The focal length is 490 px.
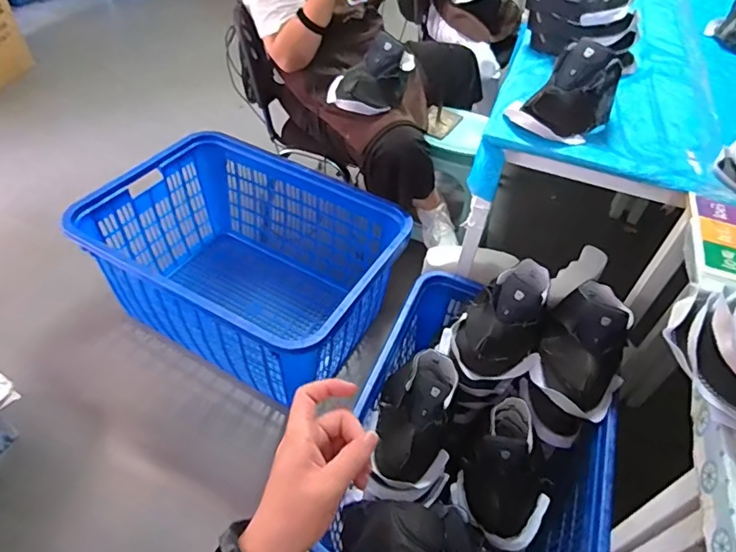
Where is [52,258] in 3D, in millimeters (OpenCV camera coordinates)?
(-1083, -60, 1698)

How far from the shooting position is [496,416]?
3.641ft

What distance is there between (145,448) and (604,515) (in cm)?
114.4

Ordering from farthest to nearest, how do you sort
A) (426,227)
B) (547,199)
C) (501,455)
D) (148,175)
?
(547,199) → (426,227) → (148,175) → (501,455)

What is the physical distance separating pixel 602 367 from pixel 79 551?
1.327 m

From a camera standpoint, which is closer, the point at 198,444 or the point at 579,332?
the point at 579,332

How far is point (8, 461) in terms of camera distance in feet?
4.125

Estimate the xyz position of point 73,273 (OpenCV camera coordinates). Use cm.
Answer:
(-101.5, -0.9, 170.8)

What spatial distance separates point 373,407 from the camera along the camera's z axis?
3.631 feet

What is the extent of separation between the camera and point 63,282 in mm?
1701

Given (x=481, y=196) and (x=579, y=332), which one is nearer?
(x=579, y=332)

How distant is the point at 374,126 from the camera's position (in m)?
1.399

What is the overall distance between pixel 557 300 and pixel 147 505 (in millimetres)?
1183

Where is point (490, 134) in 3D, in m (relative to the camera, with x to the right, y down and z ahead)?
(0.268, -0.308, 1.081)

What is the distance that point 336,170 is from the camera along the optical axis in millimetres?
1597

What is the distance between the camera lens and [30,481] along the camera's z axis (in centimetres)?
125.0

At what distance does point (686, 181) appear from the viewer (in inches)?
39.45

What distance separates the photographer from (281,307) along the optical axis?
1.685 m

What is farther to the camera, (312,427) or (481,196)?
(481,196)

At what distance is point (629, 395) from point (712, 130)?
2.462 feet

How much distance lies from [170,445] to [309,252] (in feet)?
2.395

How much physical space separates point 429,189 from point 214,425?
3.065 feet

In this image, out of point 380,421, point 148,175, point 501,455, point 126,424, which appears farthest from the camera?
point 148,175
